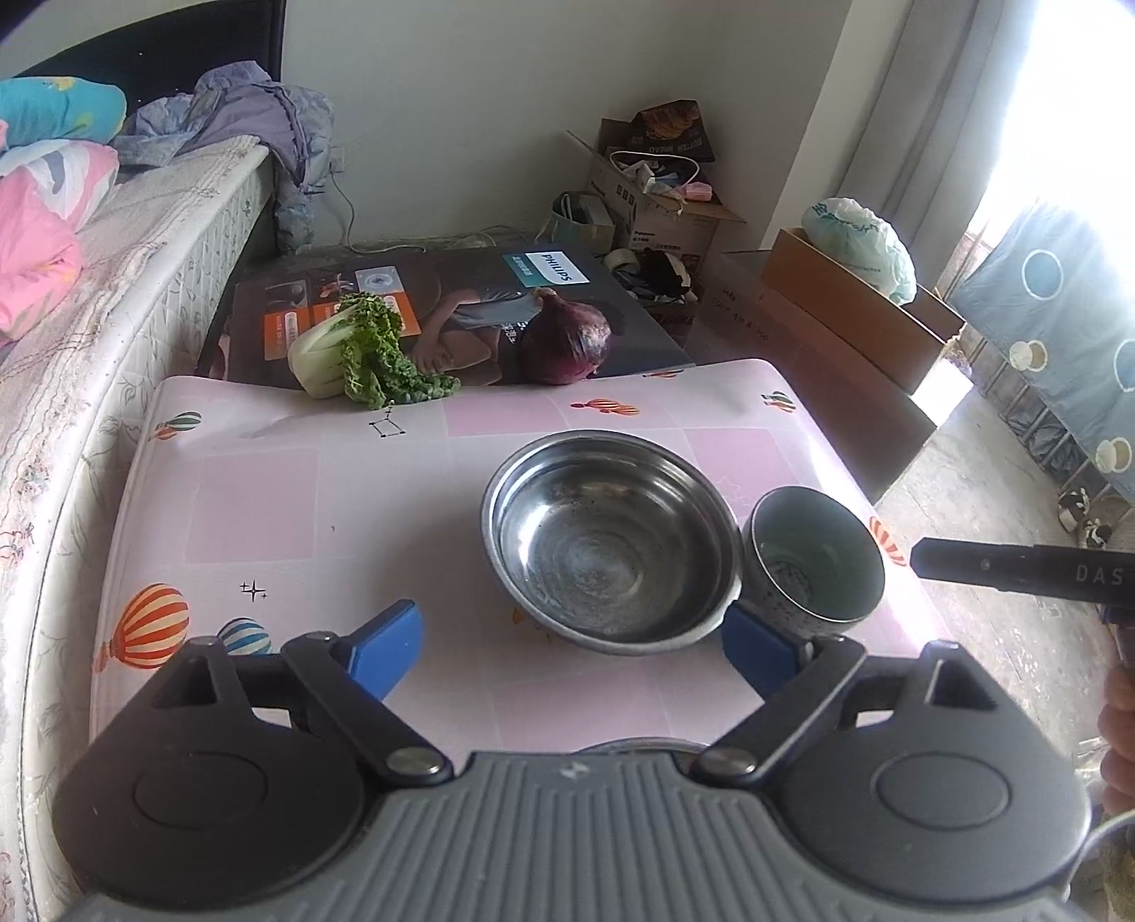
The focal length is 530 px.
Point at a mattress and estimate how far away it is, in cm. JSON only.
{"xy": [163, 245], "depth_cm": 49.6}
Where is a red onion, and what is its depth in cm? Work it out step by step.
Location: (565, 340)
Opposite edges: (524, 330), (606, 357)
Size in the image = √((606 − 524)² + (357 − 330)²) = 86 px
Physical size ≈ 8.7 cm
Distance = focal length × physical size / size in the image = 530 × 8.7 / 86 = 53.6 cm
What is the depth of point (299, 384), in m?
0.490
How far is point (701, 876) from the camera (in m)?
0.039
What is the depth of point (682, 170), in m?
1.358
